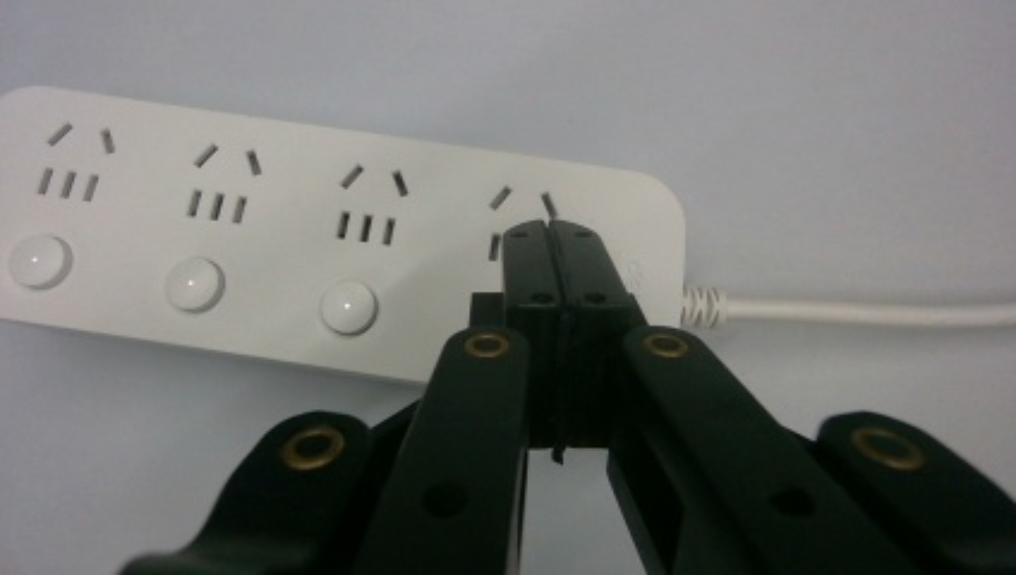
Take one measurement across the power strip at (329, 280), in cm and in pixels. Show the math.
Physical size: about 6.7 cm
Endpoints: (317, 365), (351, 133)
Size in the image = sqrt((351 - 317)^2 + (365 - 133)^2) = 234 px
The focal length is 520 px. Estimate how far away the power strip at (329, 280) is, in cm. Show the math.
Distance from the camera = focal length * physical size / size in the image = 520 * 6.7 / 234 = 14.9 cm
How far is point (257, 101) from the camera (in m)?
0.185
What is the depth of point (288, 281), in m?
0.141
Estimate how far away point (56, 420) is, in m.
0.163
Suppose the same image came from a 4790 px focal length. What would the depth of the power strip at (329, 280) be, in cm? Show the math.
Distance from the camera = focal length * physical size / size in the image = 4790 * 6.7 / 234 = 137.1 cm
